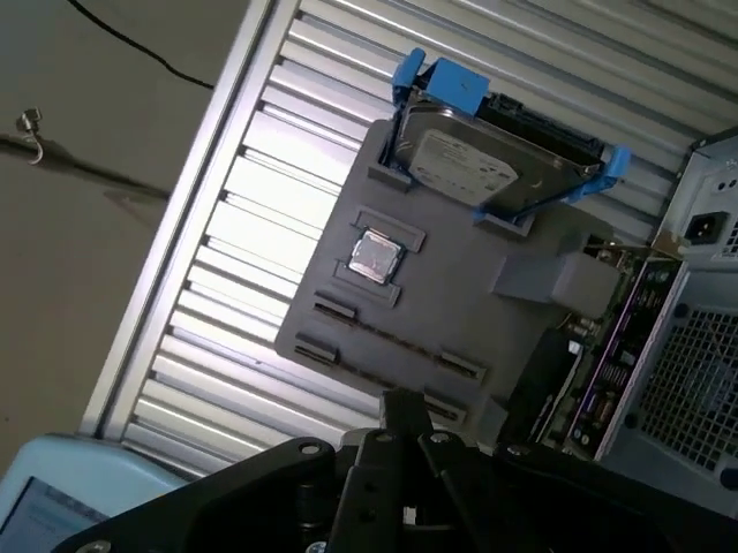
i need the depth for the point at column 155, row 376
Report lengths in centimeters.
37.9
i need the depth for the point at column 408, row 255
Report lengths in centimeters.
36.5
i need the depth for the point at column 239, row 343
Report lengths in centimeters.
37.5
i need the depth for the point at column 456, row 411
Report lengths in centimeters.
35.2
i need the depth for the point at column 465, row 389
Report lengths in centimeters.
36.9
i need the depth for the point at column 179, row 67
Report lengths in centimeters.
116.2
